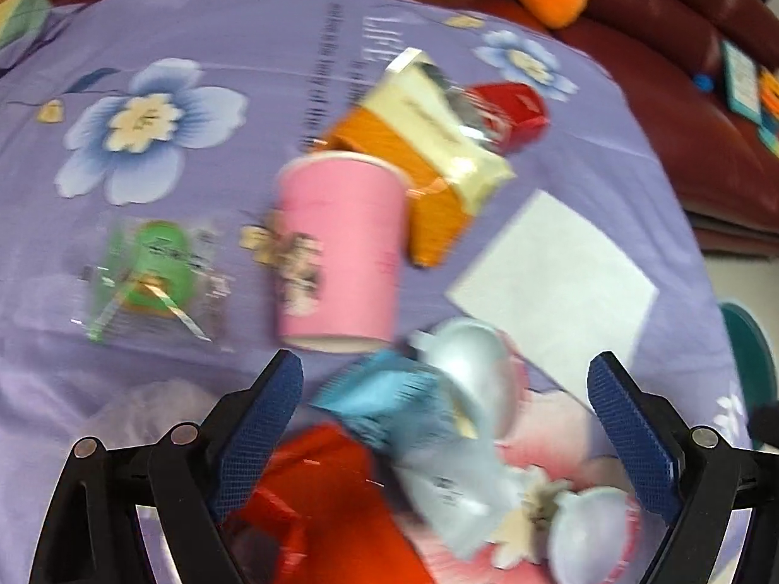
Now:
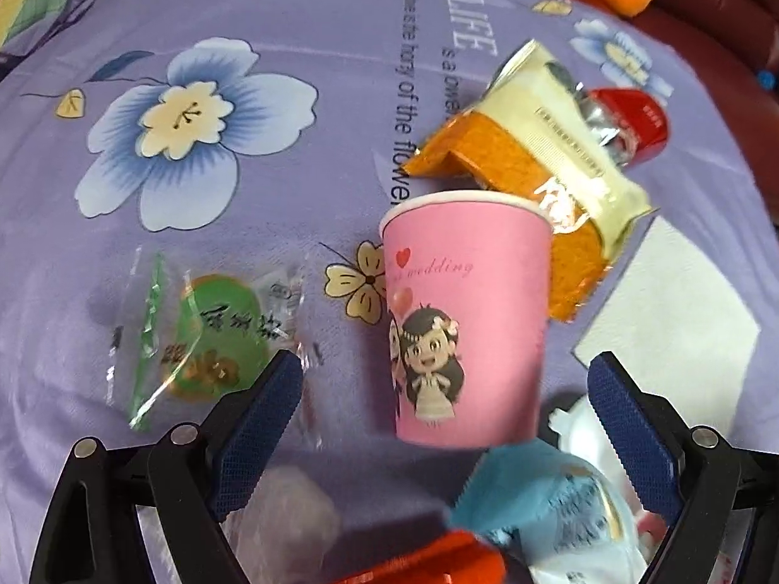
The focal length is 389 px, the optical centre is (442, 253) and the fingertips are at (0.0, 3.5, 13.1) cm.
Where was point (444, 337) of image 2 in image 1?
[313, 253]
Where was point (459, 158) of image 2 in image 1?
[345, 140]
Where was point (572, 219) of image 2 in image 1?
[435, 183]
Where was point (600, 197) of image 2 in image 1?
[459, 165]
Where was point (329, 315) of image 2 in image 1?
[243, 259]
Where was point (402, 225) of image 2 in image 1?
[287, 180]
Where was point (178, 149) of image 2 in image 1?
[138, 145]
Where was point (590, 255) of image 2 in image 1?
[452, 211]
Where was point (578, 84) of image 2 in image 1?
[452, 79]
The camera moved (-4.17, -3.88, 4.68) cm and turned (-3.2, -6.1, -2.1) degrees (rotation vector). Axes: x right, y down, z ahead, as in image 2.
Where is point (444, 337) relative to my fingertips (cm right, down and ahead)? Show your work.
Same point in image 1: (313, 253)
Lens distortion: small
With the camera's turn undone = (313, 253) rotated by (3.2, 6.1, 2.1) degrees = (358, 228)
Shift in y = 228 − 337 = -109 px
Pixels from centre = 228 − 253 = -25 px
Depth = (focal length × move down − pixels from centre × move ahead) / shift = (389 × (-3.88) − (-25) × 4.68) / (-109) = (-1509.32 − (-117)) / (-109) = -1392.32 / (-109) = 12.8 cm
Right of the camera = (x − centre x) × depth / focal length = (444 − 442) × 12.8 / 389 = 0.1 cm
Down from the camera = (y − centre y) × depth / focal length = (337 − 253) × 12.8 / 389 = 2.8 cm
Offset = (right, down, depth) − fingertips = (0.1, 2.8, 12.8) − (0.0, 3.5, 13.1) = (0.1, -0.7, -0.3) cm
Would closing now pinch that exact spot? yes
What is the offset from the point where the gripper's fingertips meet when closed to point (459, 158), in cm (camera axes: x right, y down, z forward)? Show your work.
Same point in image 1: (345, 140)
Lens distortion: too large to triangulate
Depth ≈ 18.3 cm
Right of the camera ≈ 0.9 cm
Down from the camera ≈ -4.6 cm
Offset = (right, down, depth) − fingertips = (0.9, -4.6, 18.3) − (0.0, 3.5, 13.1) = (0.9, -8.1, 5.2) cm
Would closing now pinch that exact spot? no
